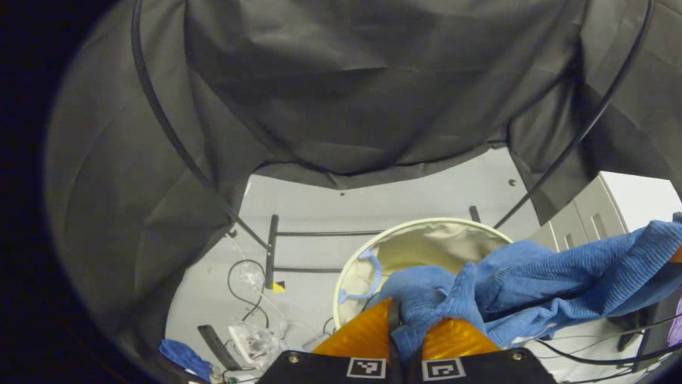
1. Depth to the surface at (421, 177), please. I need it in inches.
45.6
2. Between the surface at (271, 199) and the surface at (274, 143), what's the distance in inches?
12.0
3. How far from the camera would you say the surface at (271, 199) is in inches?
46.8
4. Can you tell how far the surface at (507, 52) is from the camera in inches?
25.1
5. What's farther from the viewpoint: the surface at (274, 143) or the surface at (377, 122)?
surface at (274, 143)
6. From where this photo was taken, how far away is the surface at (266, 111) in inches?
37.5
7. Let me know the depth of the surface at (482, 96). I need it in inches.
32.7
